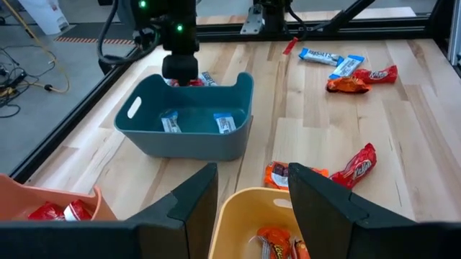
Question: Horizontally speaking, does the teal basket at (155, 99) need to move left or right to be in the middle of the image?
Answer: right

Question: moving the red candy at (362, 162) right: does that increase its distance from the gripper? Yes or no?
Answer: yes

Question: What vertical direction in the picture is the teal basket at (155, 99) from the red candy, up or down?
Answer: up

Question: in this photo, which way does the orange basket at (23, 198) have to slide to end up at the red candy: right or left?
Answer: right

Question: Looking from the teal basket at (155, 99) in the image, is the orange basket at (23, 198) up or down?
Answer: down

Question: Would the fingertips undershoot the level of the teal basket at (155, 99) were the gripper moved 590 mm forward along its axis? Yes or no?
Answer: no

